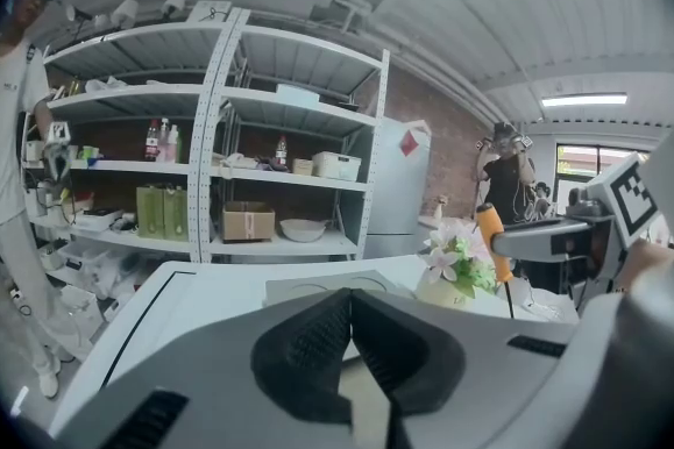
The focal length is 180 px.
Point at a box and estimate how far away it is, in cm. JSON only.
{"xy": [247, 221], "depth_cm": 88.1}
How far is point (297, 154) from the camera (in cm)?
151.3
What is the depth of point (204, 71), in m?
1.018
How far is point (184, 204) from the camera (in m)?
0.761
